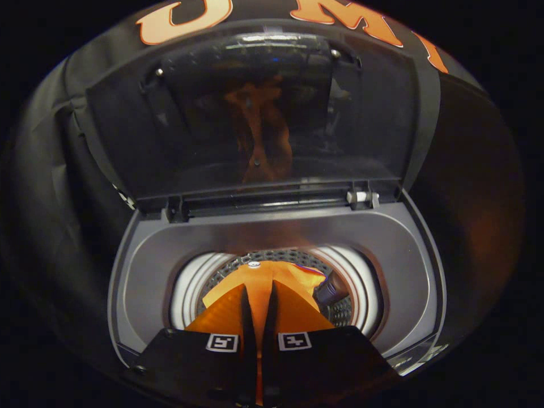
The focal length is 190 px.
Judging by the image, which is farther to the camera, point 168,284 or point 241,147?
point 168,284

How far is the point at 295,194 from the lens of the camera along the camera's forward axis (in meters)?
0.257

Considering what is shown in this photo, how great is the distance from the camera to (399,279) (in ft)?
0.662

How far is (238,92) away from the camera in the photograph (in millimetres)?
153

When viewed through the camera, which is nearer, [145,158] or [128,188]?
[145,158]

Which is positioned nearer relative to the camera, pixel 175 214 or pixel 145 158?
pixel 145 158

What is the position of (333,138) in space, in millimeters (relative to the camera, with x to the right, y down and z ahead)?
(74, -89, 200)

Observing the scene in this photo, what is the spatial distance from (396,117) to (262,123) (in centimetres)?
17.2

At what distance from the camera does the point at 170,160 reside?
208 millimetres

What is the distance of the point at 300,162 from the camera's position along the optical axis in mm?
225

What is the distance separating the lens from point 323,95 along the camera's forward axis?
15.6 centimetres

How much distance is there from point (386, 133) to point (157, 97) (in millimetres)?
277

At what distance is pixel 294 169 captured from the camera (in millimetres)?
233

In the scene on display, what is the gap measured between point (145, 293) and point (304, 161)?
0.312m

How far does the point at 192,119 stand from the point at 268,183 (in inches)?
5.27

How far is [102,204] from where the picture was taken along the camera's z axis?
458 millimetres

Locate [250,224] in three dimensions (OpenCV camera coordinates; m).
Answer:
(-0.029, 0.033, 0.254)

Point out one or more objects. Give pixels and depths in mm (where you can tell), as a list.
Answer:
- perforated steel drum (345, 310)
- orange garment (260, 273)
- dark cuff (331, 289)
- grey washing machine (147, 266): 224 mm
- white ring (187, 289)
